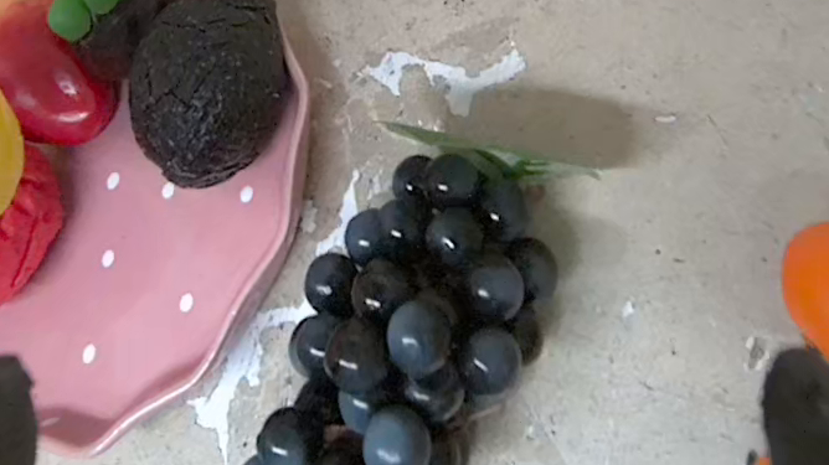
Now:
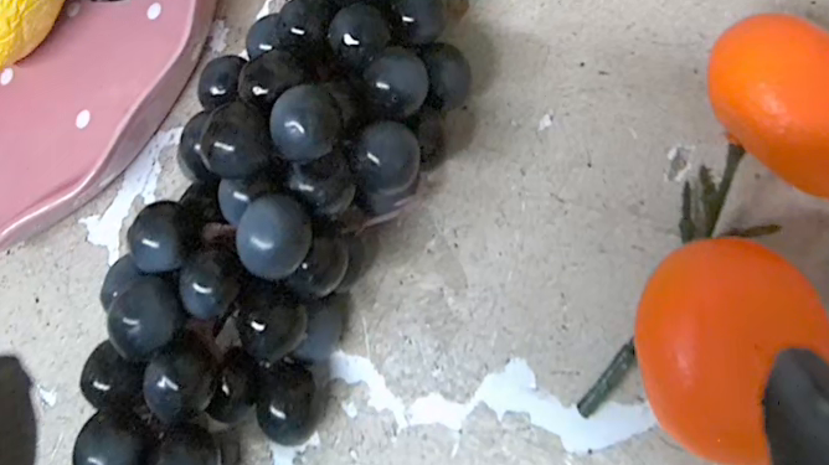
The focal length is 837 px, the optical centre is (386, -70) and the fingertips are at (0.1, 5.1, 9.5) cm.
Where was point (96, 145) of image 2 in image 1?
[202, 333]
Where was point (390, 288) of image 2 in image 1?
out of view
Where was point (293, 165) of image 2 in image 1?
[409, 377]
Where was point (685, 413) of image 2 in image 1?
out of view
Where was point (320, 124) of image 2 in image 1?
[434, 340]
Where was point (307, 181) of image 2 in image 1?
[422, 391]
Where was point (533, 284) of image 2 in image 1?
out of view
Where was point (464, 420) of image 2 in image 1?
out of view
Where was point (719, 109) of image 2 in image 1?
[793, 312]
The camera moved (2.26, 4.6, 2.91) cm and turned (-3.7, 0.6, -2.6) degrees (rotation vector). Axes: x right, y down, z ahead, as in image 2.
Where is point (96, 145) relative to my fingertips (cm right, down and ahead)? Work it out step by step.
Match in image 1: (202, 333)
Lens distortion: small, but non-square pixels can throw off triangulation
Estimated depth ≈ 29.2 cm
Right of the camera ≈ -10.1 cm
Down from the camera ≈ 7.0 cm
Offset = (right, down, depth) − fingertips = (-10.1, 7.0, 29.2) − (0.1, 5.1, 9.5) = (-10.2, 1.9, 19.7) cm
Is that point where the fingertips would close? no
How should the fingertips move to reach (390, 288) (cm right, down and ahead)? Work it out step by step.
Match in image 1: out of view, so can't triangulate
Estimated depth ≈ 24.0 cm
Right of the camera ≈ 0.1 cm
Down from the camera ≈ 9.6 cm
Offset = (right, down, depth) − fingertips = (0.1, 9.6, 24.0) − (0.1, 5.1, 9.5) = (0.0, 4.5, 14.5) cm
Is that point where the fingertips would close? no
